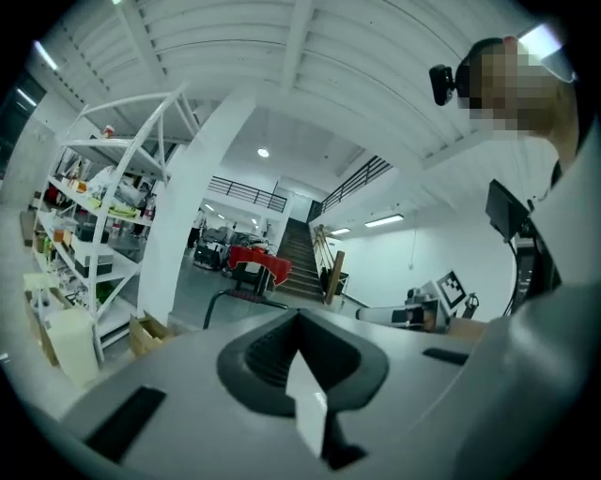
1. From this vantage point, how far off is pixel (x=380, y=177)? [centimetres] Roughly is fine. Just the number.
237
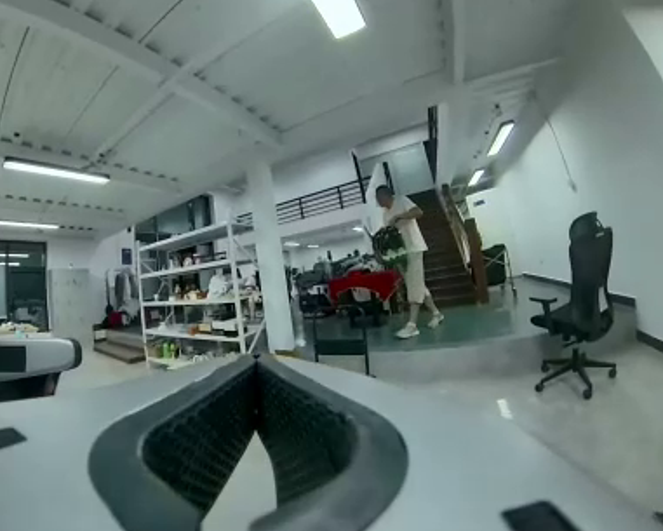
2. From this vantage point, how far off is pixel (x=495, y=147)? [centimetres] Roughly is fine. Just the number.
357
